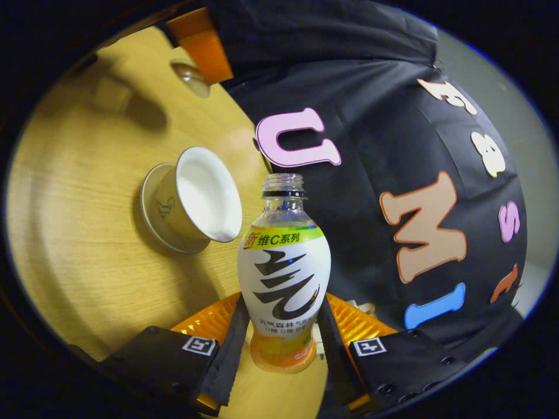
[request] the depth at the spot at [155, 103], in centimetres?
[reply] 16.6
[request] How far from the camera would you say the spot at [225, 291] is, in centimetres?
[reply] 19.1
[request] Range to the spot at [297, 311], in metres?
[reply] 0.097
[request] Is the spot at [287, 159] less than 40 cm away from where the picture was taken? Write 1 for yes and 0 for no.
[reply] 0
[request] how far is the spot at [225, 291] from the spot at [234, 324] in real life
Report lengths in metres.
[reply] 0.113
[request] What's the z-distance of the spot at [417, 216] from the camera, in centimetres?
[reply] 51.9
